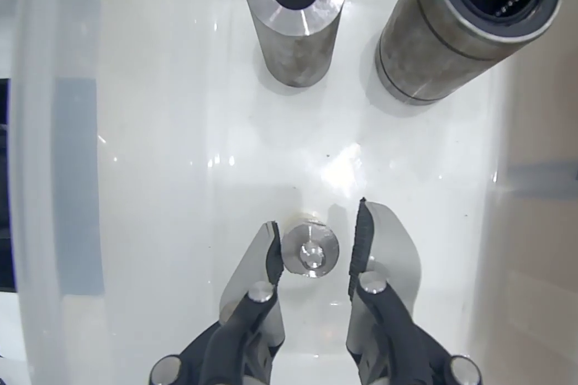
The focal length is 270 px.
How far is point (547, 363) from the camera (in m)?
0.12
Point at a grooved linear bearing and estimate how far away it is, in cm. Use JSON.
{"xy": [464, 21], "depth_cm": 8.0}
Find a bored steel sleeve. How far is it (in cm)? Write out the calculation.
Position in the image: (294, 14)
Edges: (251, 15), (341, 15)
Apparent size = 341 − 251 = 90 px
Real size ≈ 3.3 cm
Depth = focal length × real size / apparent size = 270 × 3.3 / 90 = 9.9 cm
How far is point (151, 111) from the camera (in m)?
0.14
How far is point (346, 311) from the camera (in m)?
0.17
